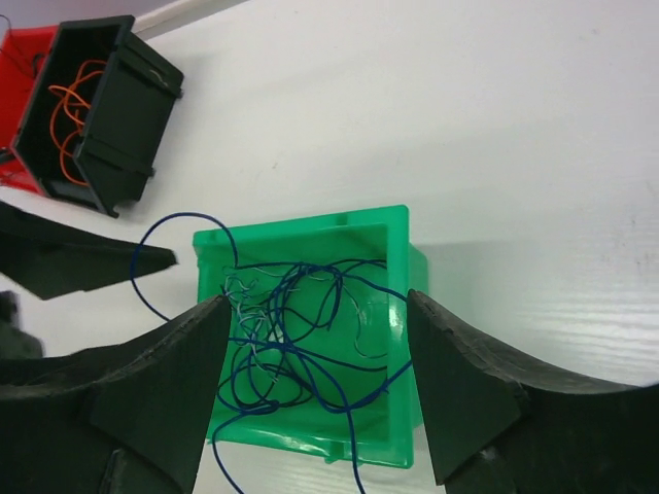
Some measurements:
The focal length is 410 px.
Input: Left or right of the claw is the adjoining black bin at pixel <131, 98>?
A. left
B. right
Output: A. left
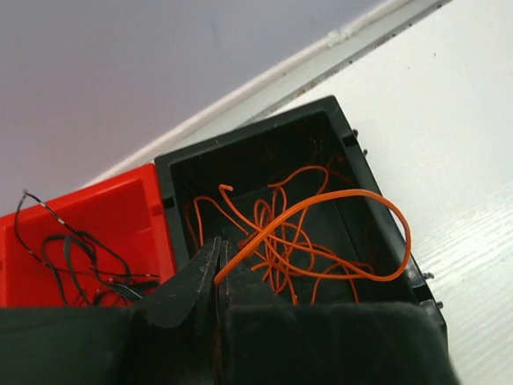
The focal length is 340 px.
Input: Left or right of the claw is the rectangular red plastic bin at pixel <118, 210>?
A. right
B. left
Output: B. left
